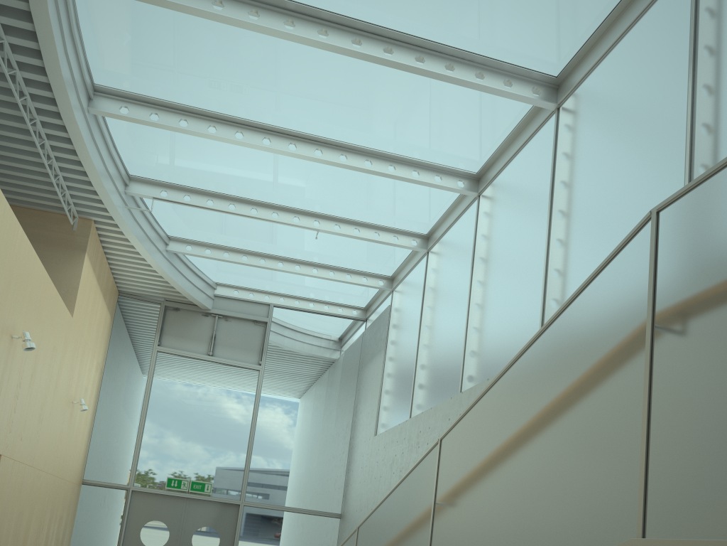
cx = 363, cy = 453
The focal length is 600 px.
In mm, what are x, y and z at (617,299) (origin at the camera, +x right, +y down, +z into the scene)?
(825, -501, 1961)

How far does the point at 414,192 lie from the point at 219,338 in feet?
16.9

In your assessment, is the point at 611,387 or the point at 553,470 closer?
the point at 611,387

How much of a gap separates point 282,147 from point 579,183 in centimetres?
342

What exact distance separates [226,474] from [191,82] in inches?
262

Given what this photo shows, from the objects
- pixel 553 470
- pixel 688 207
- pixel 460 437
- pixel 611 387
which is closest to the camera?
pixel 688 207

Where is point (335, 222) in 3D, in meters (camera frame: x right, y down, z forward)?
(-0.41, -3.36, 8.79)

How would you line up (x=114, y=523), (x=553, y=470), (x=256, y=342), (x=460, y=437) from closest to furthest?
(x=553, y=470), (x=460, y=437), (x=114, y=523), (x=256, y=342)

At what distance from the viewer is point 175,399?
1120 centimetres

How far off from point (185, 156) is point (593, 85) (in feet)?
15.6

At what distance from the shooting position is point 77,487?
10232 mm

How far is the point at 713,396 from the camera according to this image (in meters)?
1.52

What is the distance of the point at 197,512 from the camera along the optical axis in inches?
437

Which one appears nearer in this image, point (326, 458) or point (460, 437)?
point (460, 437)

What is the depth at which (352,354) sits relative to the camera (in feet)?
40.2

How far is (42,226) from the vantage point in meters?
8.11

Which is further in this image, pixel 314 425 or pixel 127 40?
pixel 314 425

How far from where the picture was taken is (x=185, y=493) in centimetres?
1103

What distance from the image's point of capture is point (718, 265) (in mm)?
1573

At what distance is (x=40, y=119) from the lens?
6152 mm

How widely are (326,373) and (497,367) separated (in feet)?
20.3

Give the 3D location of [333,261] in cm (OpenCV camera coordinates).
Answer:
(-51, -326, 1027)

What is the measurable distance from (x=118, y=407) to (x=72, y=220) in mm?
3592
